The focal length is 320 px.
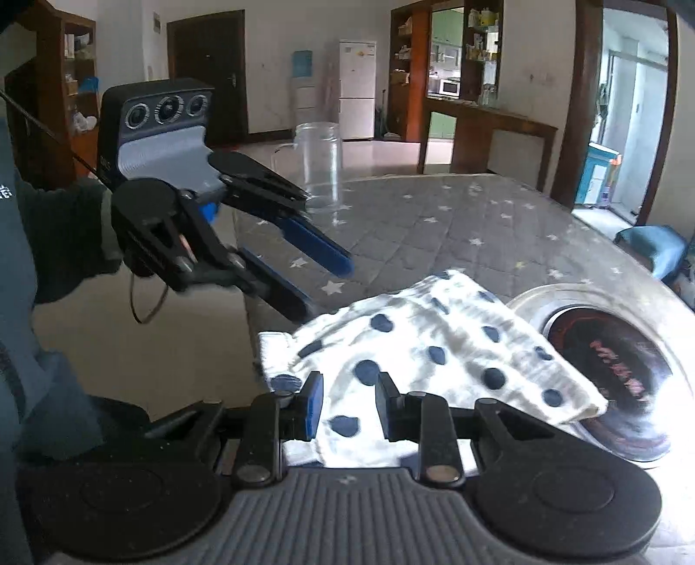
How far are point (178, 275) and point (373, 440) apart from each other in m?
0.148

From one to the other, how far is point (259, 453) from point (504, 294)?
38.2 centimetres

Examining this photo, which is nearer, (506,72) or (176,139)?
(176,139)

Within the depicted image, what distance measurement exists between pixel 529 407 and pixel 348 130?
4.335 meters

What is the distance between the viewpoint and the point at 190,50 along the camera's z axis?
2.965m

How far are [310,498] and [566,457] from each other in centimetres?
5.4

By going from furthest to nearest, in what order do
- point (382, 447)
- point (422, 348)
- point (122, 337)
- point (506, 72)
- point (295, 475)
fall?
1. point (506, 72)
2. point (122, 337)
3. point (422, 348)
4. point (382, 447)
5. point (295, 475)

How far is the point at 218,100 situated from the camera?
3.526m

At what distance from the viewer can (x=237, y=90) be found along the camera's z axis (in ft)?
11.535

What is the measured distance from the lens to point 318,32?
320.8 cm

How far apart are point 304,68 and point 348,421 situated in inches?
183.81

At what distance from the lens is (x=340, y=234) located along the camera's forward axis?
478 millimetres

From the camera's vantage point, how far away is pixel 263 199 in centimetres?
20.6

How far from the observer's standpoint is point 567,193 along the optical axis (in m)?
2.036

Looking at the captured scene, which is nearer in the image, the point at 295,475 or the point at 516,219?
the point at 295,475

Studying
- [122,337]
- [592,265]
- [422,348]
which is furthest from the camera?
[122,337]

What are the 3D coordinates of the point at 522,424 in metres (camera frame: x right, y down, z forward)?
(0.046, 0.032, 0.072)

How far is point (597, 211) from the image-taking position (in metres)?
2.637

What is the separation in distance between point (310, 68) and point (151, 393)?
4309 mm

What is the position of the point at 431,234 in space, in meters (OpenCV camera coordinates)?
(0.129, -0.106, 0.485)

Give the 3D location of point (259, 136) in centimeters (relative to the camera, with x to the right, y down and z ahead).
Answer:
(-125.4, -233.0, 397.2)

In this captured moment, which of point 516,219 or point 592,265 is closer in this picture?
point 592,265

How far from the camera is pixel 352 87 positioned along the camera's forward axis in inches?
137.37
